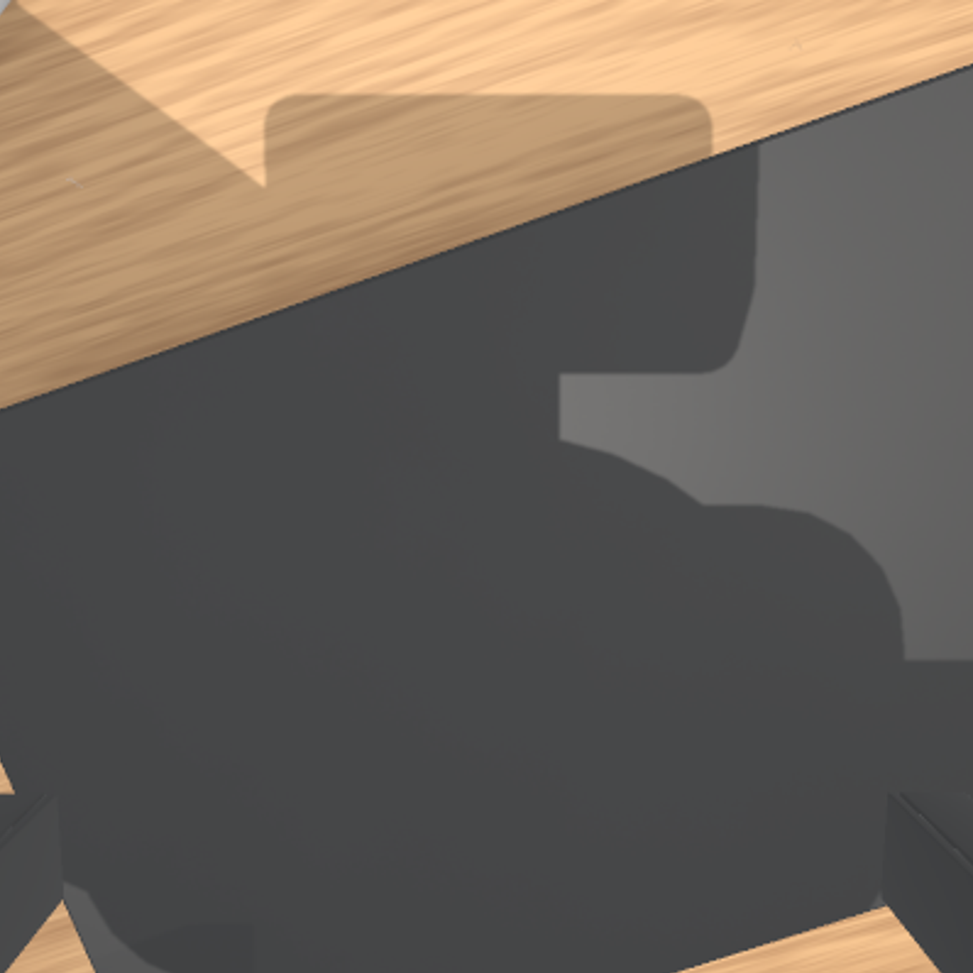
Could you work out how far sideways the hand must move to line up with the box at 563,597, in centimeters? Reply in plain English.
To line the gripper up with the box at 563,597, it needs to move 1.4 centimeters to the right.
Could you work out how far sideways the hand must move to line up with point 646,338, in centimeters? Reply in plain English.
To line the gripper up with point 646,338, it needs to move 2.6 centimeters to the right.
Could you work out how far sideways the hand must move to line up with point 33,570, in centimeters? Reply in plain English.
To line the gripper up with point 33,570, it needs to move 6.7 centimeters to the left.
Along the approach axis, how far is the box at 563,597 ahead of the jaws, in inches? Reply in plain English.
The approach-axis offset between the TCP and the box at 563,597 is 1.6 inches.
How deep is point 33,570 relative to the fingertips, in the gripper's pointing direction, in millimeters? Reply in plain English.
The remaining forward travel before the fingers are even with point 33,570 is 39 millimeters.
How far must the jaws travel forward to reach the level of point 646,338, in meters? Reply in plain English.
Only counting the approach direction, point 646,338 is forward of the fingertip plane by 0.039 meters.
